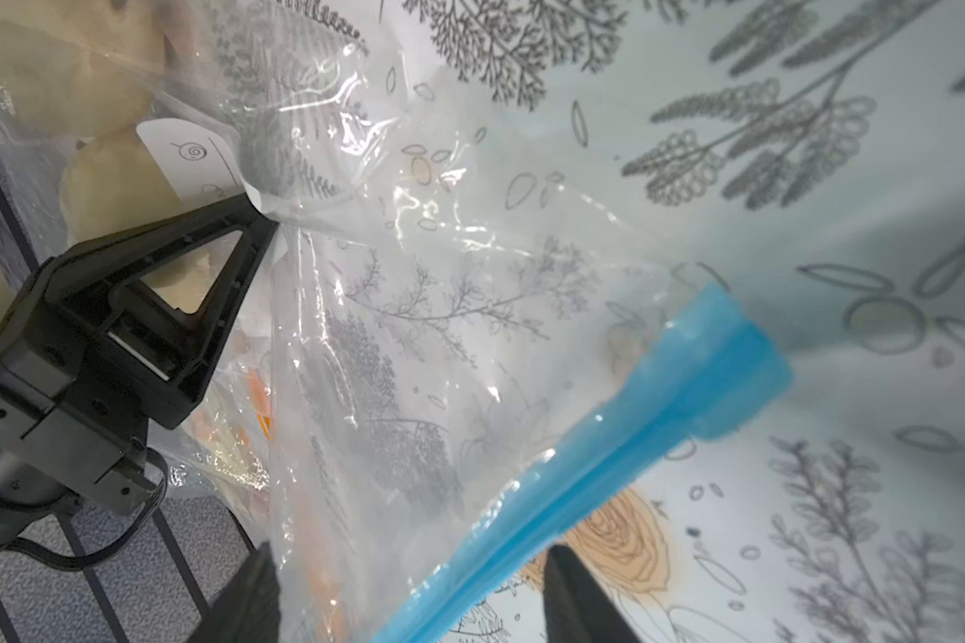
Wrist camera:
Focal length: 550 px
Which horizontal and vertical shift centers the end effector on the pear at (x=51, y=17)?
Left 13.5 cm; up 7.4 cm.

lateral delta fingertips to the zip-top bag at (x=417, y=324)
Right 0.3 cm.

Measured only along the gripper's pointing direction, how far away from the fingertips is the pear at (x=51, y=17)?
Roughly 16.0 cm.

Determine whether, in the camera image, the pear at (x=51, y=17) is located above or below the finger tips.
Above.

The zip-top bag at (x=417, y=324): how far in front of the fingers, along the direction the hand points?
Roughly 8.2 cm.

